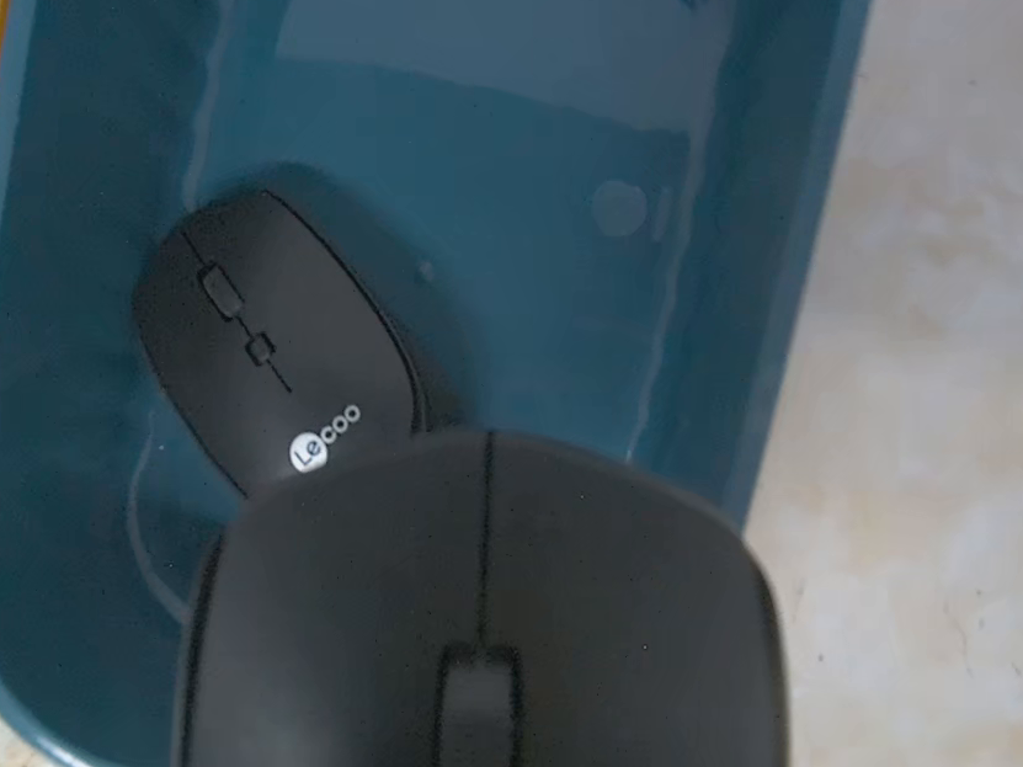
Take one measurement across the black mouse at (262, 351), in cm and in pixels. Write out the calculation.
Physical span ~ 5.3 cm
Opposite edges: (179, 411), (359, 283)
Span in the image = sqrt((359 - 179)**2 + (411 - 283)**2) = 221 px
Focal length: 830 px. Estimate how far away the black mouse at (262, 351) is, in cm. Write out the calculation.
Distance from the camera = focal length * physical span / span in the image = 830 * 5.3 / 221 = 19.9 cm
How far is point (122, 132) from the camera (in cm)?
19.0
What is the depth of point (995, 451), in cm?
22.3
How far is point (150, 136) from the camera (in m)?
0.200
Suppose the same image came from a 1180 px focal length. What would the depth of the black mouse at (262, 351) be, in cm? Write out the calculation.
Distance from the camera = focal length * physical span / span in the image = 1180 * 5.3 / 221 = 28.3 cm
